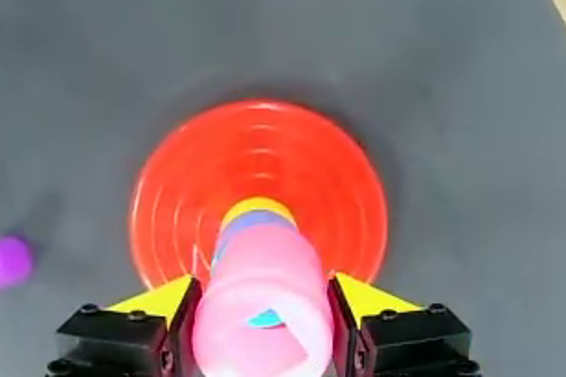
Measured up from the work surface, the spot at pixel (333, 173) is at 22 mm.
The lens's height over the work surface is 262 mm.
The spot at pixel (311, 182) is 22 mm above the work surface.
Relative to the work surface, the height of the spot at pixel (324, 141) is 22 mm.
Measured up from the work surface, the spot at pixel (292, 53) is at 0 mm.
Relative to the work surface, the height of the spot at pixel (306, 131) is 21 mm.
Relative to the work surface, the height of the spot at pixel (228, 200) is 23 mm.
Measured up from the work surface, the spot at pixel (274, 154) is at 22 mm.
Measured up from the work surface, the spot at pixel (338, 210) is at 22 mm.
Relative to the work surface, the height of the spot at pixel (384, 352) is 186 mm.
